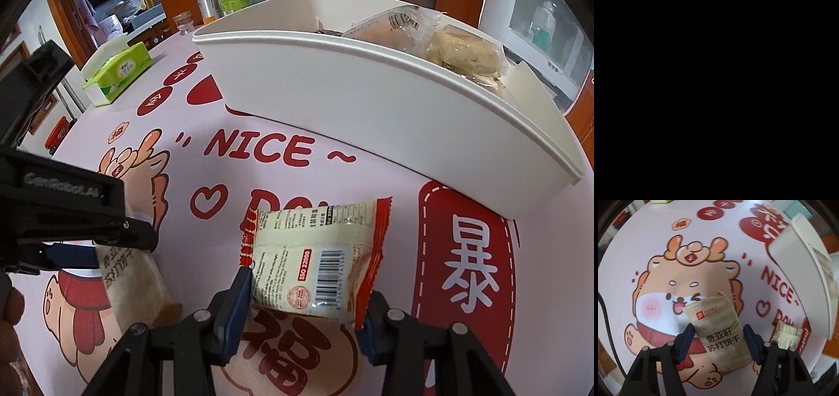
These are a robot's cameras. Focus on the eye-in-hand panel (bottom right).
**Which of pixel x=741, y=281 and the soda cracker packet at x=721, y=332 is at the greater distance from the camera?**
pixel x=741, y=281

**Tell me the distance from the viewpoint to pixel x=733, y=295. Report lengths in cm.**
roughly 12.8 centimeters

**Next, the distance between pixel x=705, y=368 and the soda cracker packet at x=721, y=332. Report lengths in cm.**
roughly 7.7 centimeters

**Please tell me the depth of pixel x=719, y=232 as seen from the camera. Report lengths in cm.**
roughly 12.6 centimeters

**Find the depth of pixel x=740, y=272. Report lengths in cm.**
roughly 13.0 centimeters

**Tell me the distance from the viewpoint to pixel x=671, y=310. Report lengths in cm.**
roughly 11.6 centimeters

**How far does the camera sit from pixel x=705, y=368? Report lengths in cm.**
roughly 12.1 centimeters

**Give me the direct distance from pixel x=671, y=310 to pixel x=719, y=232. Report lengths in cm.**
roughly 14.7 centimeters

